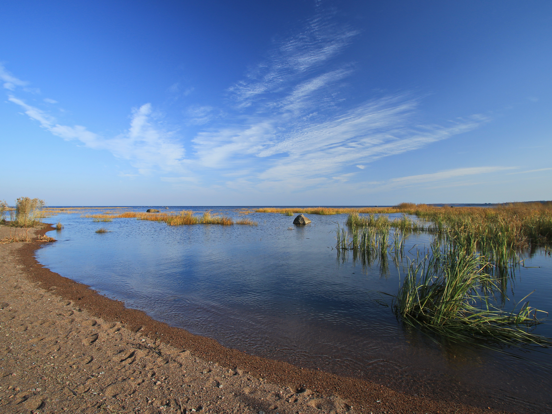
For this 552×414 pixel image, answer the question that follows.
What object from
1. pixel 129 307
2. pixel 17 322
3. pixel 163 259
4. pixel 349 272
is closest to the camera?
pixel 17 322

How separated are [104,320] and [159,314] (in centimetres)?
123

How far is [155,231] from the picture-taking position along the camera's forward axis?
2475cm

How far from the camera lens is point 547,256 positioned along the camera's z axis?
1285 cm

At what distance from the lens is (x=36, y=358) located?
412 centimetres

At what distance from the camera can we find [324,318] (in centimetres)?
634

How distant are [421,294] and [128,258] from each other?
43.7 feet

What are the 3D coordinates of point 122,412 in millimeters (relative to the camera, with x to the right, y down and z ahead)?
(-1886, 2526, 3038)

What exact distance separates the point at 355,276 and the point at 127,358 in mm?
8112

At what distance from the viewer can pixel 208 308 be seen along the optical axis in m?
6.92

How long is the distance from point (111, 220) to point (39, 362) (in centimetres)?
4019

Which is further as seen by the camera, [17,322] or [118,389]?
[17,322]

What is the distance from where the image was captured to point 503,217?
18.3 metres

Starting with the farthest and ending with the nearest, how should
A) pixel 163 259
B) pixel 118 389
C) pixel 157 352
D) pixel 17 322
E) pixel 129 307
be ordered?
1. pixel 163 259
2. pixel 129 307
3. pixel 17 322
4. pixel 157 352
5. pixel 118 389

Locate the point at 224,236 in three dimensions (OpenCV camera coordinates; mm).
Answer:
(-4512, 2566, 21610)

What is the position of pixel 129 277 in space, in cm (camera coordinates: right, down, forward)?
(-583, 283, 988)

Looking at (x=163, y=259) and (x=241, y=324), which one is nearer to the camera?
(x=241, y=324)

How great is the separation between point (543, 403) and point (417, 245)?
13.0 meters

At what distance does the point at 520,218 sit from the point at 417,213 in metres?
24.8

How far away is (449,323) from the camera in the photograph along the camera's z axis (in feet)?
18.9

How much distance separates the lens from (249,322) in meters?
6.10

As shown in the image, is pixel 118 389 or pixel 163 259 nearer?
pixel 118 389

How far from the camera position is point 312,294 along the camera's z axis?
8000 mm
